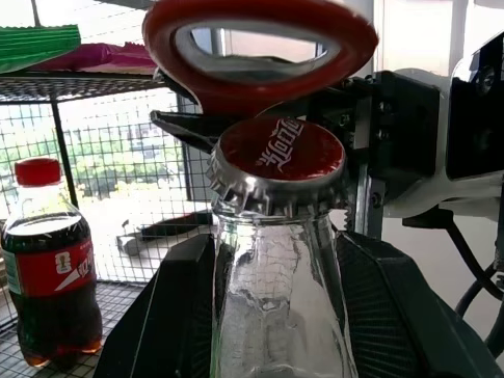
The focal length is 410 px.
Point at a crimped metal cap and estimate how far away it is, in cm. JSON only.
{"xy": [275, 166], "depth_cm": 8.5}
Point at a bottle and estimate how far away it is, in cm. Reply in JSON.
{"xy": [47, 244], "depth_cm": 28.2}
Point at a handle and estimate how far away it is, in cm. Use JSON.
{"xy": [232, 7], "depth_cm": 6.2}
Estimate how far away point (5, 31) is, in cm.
16.6
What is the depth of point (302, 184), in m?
0.082
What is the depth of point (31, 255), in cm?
28.0
